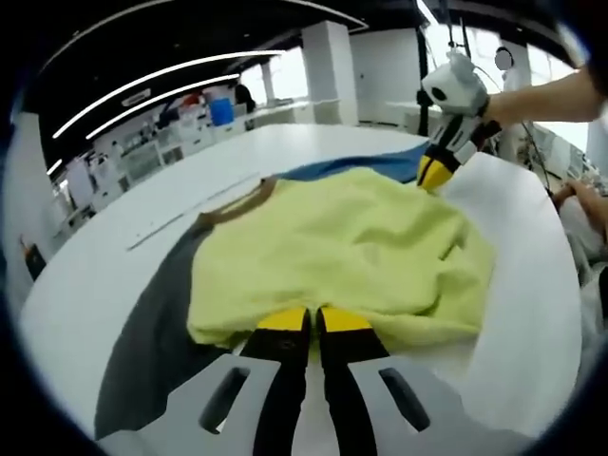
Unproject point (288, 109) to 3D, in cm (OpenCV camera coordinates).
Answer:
(-33.5, -159.5, 250.4)

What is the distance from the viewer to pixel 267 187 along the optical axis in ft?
0.939

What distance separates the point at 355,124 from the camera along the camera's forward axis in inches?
158.40

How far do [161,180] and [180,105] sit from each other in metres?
5.760

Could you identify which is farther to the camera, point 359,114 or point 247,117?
point 359,114

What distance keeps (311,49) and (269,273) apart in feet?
15.578

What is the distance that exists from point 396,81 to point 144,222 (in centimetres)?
492.4

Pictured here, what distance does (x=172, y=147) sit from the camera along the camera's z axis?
1.621 meters

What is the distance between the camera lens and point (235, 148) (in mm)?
624

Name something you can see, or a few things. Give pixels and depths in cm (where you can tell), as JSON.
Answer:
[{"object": "yellow-green garment", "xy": [351, 247], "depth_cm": 17.2}, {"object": "dark grey panel", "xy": [147, 332]}, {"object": "round white table", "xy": [85, 285]}]

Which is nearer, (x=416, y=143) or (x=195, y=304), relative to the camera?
(x=195, y=304)

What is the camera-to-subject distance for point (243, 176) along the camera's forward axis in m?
0.380

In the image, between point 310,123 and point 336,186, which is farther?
point 310,123

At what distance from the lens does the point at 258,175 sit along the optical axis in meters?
0.370

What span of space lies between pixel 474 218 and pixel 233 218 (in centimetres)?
30.1

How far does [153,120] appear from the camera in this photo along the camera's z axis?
372.1 cm

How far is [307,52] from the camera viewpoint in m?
3.198

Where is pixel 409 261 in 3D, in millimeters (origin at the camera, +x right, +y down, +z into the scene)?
(80, 31, 149)
